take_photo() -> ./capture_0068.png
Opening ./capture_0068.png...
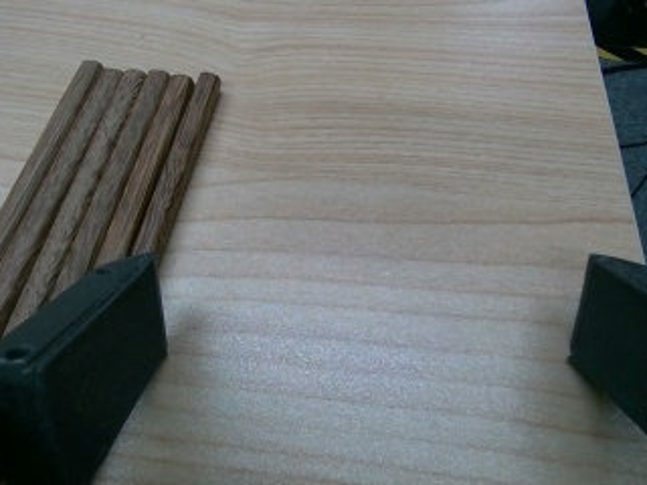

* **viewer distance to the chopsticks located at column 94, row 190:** 4.3 in
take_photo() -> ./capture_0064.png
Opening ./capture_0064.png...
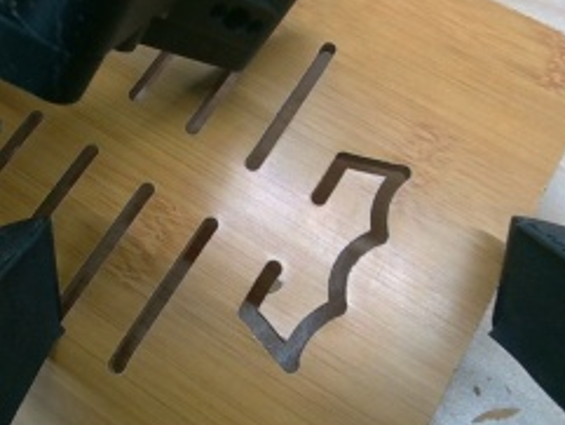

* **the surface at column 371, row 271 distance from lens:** 3.5 in
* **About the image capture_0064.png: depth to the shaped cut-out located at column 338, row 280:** 3.5 in
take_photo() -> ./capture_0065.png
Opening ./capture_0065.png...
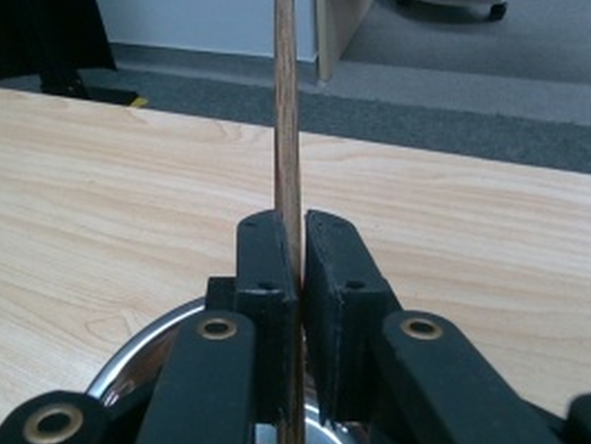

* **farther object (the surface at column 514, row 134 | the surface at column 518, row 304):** The surface at column 514, row 134
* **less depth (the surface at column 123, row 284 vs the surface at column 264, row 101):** The surface at column 123, row 284
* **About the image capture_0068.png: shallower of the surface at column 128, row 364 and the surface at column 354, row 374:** The surface at column 128, row 364
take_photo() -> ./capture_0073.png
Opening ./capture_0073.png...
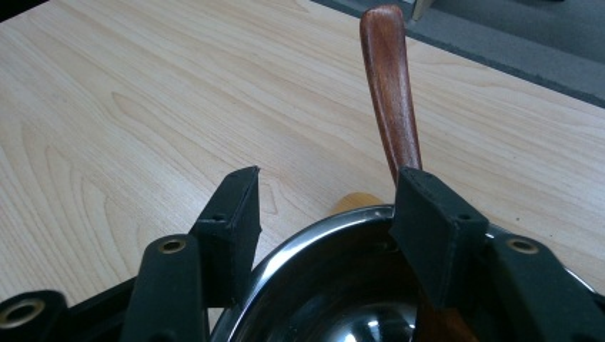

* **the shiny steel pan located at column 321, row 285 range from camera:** 3.9 in
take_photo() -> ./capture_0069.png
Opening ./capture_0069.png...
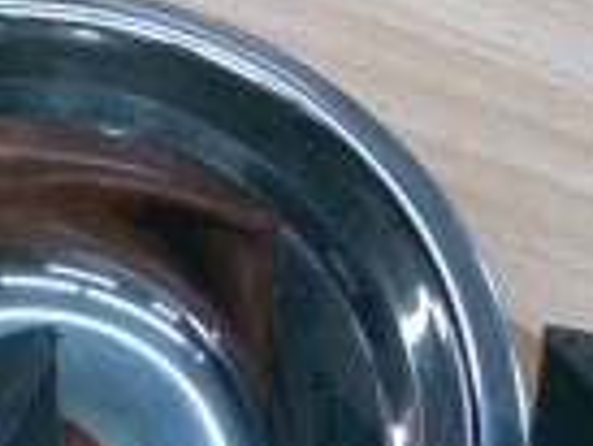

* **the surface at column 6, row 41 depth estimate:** 5.7 in
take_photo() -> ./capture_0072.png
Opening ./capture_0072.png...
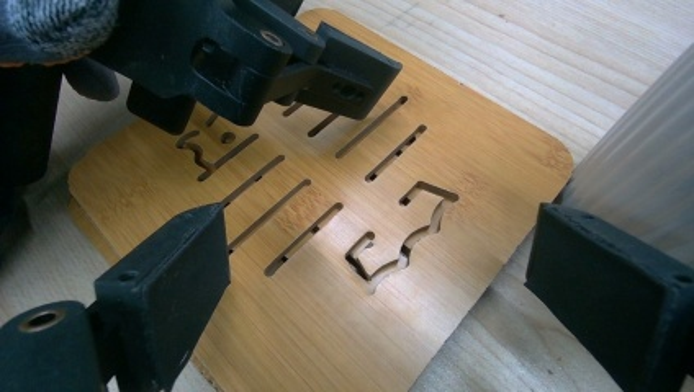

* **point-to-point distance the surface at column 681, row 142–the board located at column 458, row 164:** 2.5 in
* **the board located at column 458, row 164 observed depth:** 5.2 in
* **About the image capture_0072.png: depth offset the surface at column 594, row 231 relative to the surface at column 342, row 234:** -1.8 in
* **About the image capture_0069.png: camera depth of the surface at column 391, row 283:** 5.2 in
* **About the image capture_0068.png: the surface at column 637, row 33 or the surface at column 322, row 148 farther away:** The surface at column 637, row 33
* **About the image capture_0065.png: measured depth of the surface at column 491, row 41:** 63.1 in
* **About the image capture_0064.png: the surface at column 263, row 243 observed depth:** 3.6 in
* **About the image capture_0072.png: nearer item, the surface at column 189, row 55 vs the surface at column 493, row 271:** The surface at column 189, row 55
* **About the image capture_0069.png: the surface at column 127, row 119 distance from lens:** 5.9 in
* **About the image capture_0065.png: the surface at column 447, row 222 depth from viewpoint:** 11.1 in
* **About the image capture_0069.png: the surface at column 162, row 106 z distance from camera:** 5.8 in
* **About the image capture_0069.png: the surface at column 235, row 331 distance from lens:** 6.0 in
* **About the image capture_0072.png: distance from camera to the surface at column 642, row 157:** 3.5 in
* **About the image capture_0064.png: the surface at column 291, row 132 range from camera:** 3.8 in
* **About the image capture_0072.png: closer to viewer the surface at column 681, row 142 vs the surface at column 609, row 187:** The surface at column 681, row 142
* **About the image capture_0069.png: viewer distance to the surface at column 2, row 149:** 6.0 in
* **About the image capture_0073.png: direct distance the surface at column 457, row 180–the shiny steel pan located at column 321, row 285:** 4.7 in
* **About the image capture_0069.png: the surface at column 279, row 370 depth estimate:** 5.8 in
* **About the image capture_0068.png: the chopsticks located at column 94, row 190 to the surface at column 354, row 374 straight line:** 3.1 in
